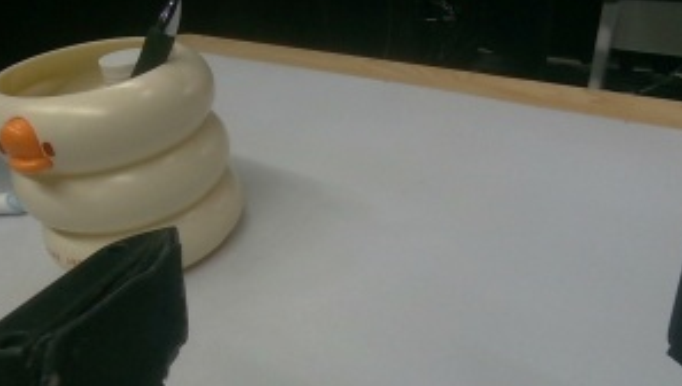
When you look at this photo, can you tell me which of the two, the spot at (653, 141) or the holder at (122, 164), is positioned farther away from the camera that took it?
The spot at (653, 141) lies farther out.
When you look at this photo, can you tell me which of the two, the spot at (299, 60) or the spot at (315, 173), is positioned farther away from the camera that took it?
The spot at (299, 60) lies farther out.
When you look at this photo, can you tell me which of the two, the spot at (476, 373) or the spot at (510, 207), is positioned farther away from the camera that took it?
The spot at (510, 207) lies farther out.
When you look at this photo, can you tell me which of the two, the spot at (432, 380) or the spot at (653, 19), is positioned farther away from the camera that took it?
The spot at (653, 19) lies farther out.
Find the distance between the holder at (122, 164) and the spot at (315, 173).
They're about 136 mm apart.
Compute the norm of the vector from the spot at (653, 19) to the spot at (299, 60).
Best guess: 1357 mm.
